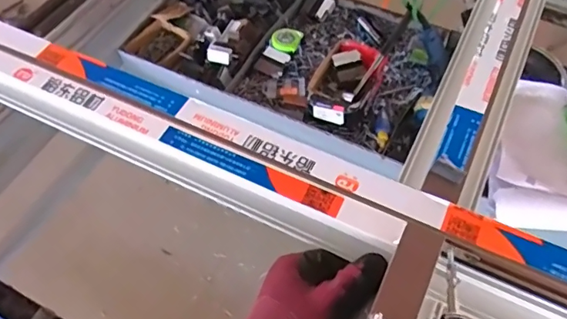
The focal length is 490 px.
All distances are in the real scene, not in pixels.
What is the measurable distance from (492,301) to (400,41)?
2.964ft

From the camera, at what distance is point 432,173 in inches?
14.43

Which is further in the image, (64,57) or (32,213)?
(32,213)

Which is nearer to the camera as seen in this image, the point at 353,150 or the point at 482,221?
the point at 482,221

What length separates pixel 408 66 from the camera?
1.124m

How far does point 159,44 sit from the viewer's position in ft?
3.985

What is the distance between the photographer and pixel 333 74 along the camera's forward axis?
102.6cm

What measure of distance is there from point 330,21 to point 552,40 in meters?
1.224

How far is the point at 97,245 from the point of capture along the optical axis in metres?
1.363

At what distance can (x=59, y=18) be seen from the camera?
79.6 centimetres

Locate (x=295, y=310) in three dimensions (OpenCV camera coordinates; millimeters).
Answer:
(9, 108, 349)

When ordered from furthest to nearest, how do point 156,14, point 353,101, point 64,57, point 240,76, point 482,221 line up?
point 156,14 > point 240,76 > point 353,101 > point 64,57 > point 482,221

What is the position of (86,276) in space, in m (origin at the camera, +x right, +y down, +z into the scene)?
(-0.545, 0.323, 1.342)

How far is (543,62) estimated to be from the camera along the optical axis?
1.032m

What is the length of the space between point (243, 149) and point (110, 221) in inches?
43.95

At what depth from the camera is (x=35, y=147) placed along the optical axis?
1017 mm

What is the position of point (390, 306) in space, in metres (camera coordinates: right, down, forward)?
(0.070, 0.096, 0.318)

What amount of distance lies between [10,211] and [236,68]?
1.888ft

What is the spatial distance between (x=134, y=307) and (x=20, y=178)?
0.565 meters

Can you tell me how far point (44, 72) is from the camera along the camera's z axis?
43.7 cm

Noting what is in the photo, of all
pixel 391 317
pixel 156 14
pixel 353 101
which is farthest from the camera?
pixel 156 14

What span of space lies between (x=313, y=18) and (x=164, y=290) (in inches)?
35.42

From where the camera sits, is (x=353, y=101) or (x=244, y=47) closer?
(x=353, y=101)
